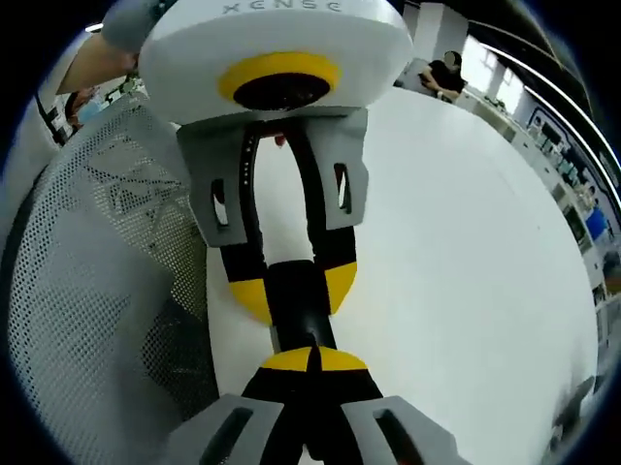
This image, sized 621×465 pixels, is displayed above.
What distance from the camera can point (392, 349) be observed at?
139mm

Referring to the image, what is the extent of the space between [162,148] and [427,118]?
56.5 cm

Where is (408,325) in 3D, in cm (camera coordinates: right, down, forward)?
(8.0, 6.5, 14.9)

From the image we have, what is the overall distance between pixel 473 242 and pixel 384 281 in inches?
5.74

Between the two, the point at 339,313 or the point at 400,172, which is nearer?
the point at 339,313

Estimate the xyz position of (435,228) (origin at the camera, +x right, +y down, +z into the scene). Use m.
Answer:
(0.140, -0.022, 0.202)

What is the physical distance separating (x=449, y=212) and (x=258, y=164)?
252mm

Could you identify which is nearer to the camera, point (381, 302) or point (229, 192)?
point (229, 192)

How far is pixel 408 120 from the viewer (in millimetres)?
357

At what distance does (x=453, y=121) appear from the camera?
434 millimetres

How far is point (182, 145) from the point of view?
0.229 ft

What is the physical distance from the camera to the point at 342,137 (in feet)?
0.275

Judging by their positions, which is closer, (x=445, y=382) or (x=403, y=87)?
(x=445, y=382)

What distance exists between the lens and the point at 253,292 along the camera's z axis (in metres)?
0.126

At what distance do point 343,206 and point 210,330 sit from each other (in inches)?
5.28

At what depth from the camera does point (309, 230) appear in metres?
0.116

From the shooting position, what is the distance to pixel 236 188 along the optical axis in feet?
0.293
